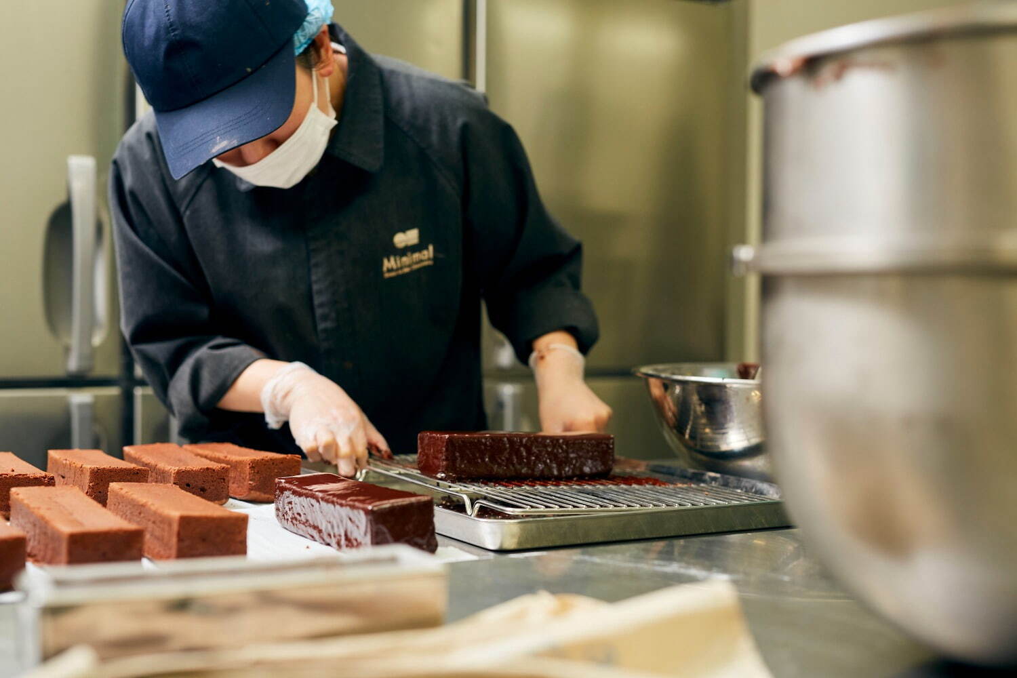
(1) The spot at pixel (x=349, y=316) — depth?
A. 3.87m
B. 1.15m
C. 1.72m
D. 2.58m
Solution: C.
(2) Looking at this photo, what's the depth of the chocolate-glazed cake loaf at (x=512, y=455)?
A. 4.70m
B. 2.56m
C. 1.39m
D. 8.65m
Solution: C.
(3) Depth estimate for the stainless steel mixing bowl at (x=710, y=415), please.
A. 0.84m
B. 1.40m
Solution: B.
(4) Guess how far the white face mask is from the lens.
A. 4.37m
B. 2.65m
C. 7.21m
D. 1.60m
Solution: D.
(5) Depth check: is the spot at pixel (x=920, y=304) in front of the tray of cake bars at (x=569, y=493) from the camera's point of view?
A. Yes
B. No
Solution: A.
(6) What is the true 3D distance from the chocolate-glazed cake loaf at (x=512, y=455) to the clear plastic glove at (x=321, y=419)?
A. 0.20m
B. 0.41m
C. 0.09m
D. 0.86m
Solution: A.
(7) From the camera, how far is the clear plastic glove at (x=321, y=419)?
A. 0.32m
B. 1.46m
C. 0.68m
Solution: B.
